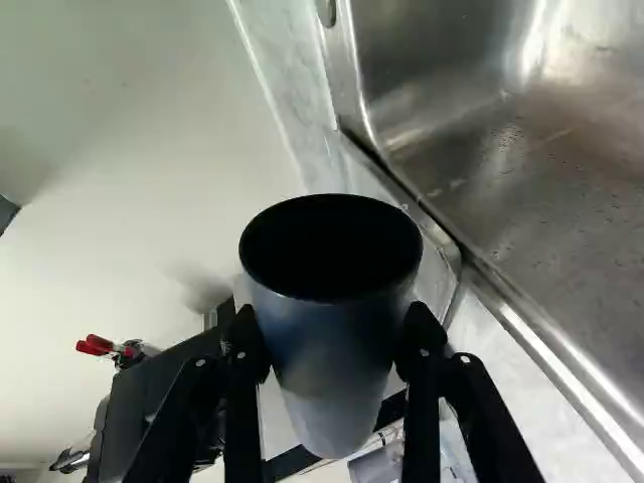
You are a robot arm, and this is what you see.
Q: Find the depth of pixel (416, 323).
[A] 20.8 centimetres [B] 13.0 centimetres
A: B
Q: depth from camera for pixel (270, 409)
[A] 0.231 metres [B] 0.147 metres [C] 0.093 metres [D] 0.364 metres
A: D
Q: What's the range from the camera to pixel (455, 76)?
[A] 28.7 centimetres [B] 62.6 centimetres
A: A
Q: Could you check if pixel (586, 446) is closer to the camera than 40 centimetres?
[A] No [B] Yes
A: B
